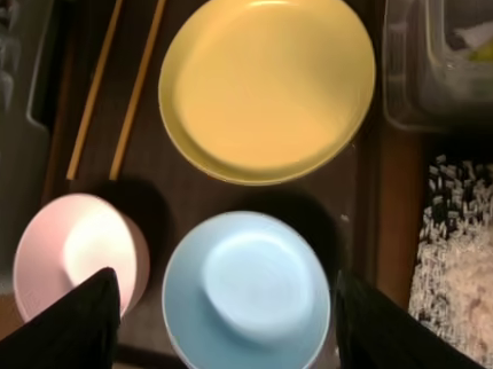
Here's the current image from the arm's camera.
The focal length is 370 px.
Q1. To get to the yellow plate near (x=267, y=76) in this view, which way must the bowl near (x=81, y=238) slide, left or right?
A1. Right.

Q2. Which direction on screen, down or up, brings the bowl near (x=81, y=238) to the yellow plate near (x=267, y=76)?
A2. Up.

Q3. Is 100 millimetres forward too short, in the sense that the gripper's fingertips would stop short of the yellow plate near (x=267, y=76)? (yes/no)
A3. Yes.

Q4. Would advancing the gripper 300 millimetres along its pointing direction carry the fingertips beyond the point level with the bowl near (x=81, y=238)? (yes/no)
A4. Yes.

